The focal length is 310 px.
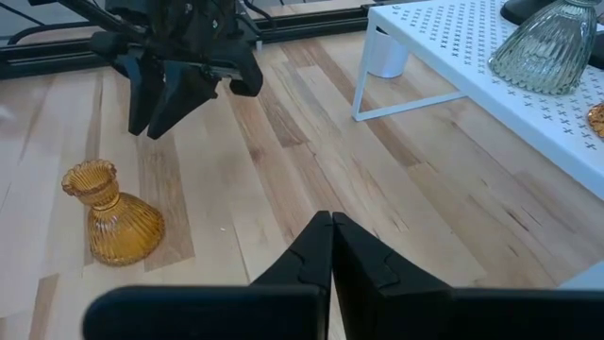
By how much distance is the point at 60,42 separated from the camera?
20.62 inches

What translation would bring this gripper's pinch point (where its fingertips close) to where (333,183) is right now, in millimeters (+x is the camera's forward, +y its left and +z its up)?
(254, -25, 6)

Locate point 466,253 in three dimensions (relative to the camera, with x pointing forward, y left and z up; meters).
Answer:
(0.309, -0.165, -0.082)

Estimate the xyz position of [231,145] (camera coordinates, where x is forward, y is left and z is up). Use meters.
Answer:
(0.398, 0.093, 0.035)

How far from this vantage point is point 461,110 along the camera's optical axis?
475 mm

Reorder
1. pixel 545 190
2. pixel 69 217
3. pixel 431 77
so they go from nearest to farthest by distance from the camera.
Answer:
1. pixel 69 217
2. pixel 545 190
3. pixel 431 77

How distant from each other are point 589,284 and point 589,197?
233 mm

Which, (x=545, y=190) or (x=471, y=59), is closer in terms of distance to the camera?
(x=471, y=59)

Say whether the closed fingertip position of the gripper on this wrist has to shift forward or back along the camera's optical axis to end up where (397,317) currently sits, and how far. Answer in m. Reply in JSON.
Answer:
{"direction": "back", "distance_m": 0.059}

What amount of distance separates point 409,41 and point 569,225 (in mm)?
272

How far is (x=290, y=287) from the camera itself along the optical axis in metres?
0.036

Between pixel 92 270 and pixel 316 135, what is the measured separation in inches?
11.42

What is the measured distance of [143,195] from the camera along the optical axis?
1.113 ft

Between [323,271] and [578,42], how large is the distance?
278mm

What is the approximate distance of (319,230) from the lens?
8.7 centimetres

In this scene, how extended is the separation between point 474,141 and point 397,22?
214 millimetres

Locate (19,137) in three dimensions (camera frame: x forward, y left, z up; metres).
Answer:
(0.391, 0.365, 0.046)

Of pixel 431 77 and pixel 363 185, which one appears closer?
pixel 363 185

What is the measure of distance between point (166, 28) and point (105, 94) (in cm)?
24.7

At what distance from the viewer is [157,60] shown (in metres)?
0.302

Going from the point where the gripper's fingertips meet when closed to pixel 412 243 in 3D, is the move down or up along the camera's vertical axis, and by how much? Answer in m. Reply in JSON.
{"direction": "down", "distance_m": 0.053}

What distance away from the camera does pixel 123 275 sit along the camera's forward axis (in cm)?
27.8

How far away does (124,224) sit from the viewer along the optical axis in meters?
0.277

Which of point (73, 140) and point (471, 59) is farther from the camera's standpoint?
point (73, 140)

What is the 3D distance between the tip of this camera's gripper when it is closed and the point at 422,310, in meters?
0.067

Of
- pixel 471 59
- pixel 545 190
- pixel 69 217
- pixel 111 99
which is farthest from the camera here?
pixel 111 99

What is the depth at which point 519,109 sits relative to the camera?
219 millimetres
